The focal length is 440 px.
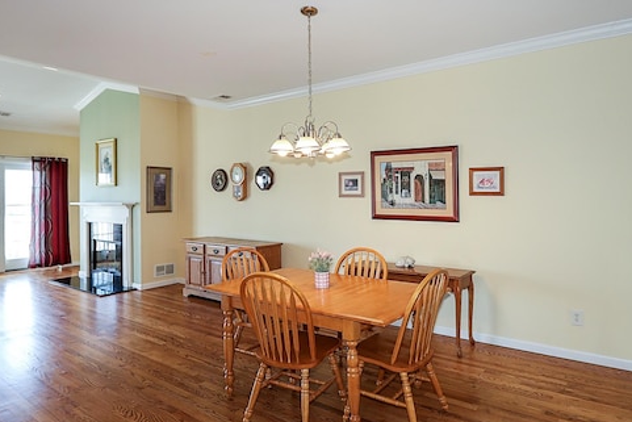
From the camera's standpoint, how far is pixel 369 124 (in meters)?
4.62

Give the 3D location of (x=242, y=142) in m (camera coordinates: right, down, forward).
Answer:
(-0.97, -0.91, 6.02)

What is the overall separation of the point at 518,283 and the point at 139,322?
388cm

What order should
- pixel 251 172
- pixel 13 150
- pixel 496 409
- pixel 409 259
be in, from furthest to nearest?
1. pixel 13 150
2. pixel 251 172
3. pixel 409 259
4. pixel 496 409

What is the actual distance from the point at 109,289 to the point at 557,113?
6119 millimetres

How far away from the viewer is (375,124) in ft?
15.0

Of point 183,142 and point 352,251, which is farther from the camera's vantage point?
point 183,142

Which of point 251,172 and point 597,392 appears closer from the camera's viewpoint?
point 597,392

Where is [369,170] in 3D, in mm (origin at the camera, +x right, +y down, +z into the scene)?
(580, -428, 4609)

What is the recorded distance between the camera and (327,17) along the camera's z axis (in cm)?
320

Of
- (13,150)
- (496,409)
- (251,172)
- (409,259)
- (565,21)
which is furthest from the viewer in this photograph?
(13,150)

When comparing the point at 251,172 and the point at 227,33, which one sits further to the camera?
the point at 251,172

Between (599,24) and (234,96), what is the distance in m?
4.00

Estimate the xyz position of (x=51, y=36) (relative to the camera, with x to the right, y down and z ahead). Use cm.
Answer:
(-206, -137, 368)

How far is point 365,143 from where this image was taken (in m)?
4.65

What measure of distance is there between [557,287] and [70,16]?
4237mm

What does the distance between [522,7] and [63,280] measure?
7.40 metres

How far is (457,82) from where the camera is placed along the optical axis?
399cm

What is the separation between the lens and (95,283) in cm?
700

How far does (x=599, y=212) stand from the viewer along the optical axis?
3230 millimetres

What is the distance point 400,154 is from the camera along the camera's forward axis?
171 inches

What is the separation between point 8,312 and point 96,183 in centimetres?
254

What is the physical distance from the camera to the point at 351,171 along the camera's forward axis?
4778 millimetres
